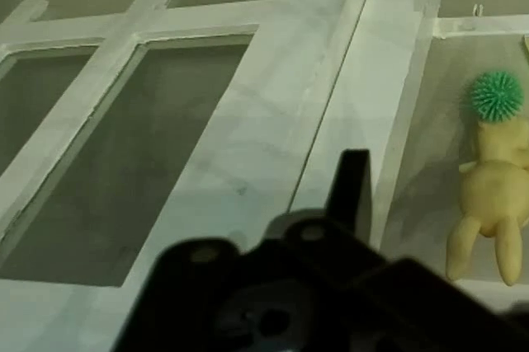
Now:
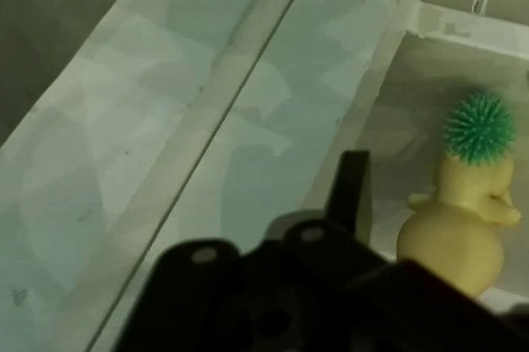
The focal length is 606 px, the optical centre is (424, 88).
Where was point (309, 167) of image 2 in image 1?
[389, 102]
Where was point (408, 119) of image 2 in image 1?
[448, 115]
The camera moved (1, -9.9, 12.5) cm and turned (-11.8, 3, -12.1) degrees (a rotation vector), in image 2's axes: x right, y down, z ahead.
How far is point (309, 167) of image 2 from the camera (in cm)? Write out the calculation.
Same point in image 1: (389, 102)
Lens distortion: small
With the camera's turn undone = (389, 102) rotated by (11.8, -3, 12.1) degrees = (367, -35)
Parallax in y = -35 − 167 = -202 px
Pixels from centre = -35 − 88 = -123 px
Depth = (focal length × move down − pixels from centre × move ahead) / parallax = (606 × (-9.9) − (-123) × 12.5) / (-202) = (-5999.4 − (-1537.5)) / (-202) = -4461.9 / (-202) = 22.1 cm
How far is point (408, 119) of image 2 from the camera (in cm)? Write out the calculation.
Same point in image 1: (448, 115)
Lens distortion: small
With the camera's turn undone = (448, 115) rotated by (11.8, -3, 12.1) degrees = (423, -9)
Parallax in y = -9 − 119 = -128 px
Pixels from centre = -9 − 88 = -97 px
Depth = (focal length × move down − pixels from centre × move ahead) / parallax = (606 × (-9.9) − (-97) × 12.5) / (-128) = (-5999.4 − (-1212.5)) / (-128) = -4786.9 / (-128) = 37.4 cm
